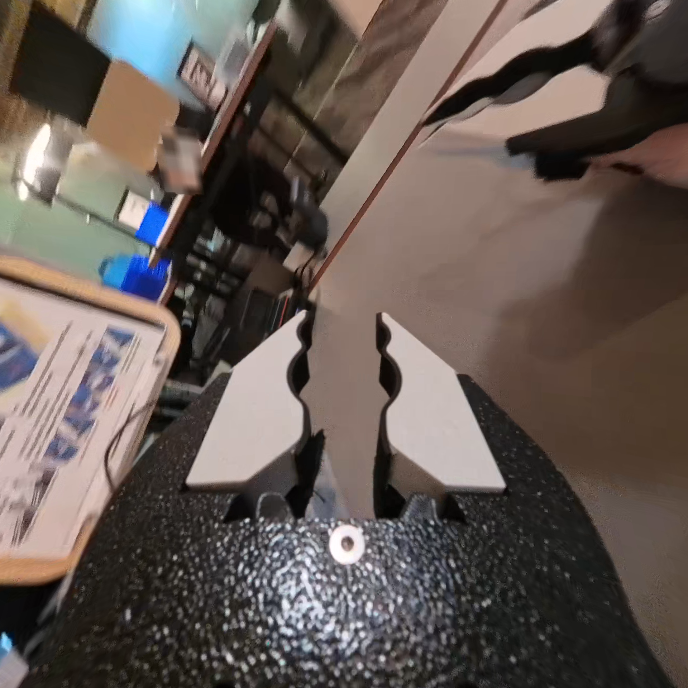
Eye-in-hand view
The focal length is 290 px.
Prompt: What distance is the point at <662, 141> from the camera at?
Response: 14 cm

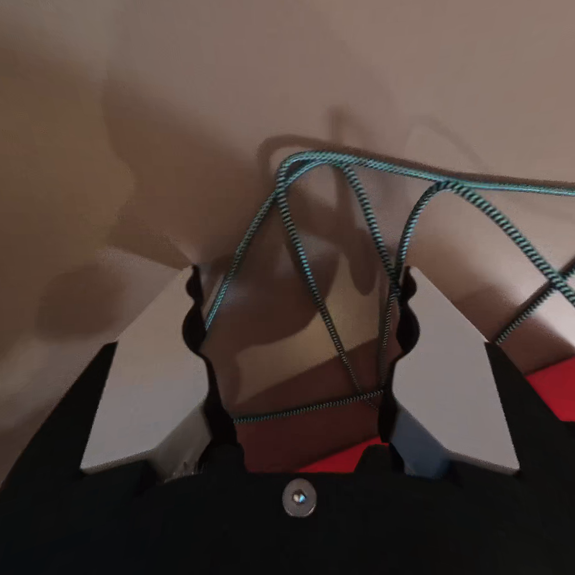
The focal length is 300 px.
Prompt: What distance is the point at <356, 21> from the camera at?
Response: 11 cm

